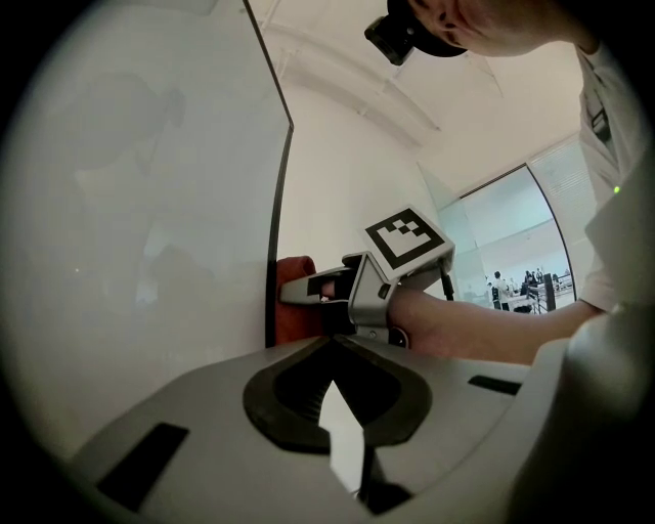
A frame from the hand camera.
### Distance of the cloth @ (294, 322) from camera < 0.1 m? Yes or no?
No.

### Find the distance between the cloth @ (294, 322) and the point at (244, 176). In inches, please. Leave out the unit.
7.1

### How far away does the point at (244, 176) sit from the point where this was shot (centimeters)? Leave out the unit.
15.0

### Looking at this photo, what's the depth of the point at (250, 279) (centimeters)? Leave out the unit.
15.8

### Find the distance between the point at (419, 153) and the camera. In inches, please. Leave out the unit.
72.6

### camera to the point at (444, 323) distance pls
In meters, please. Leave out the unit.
0.106

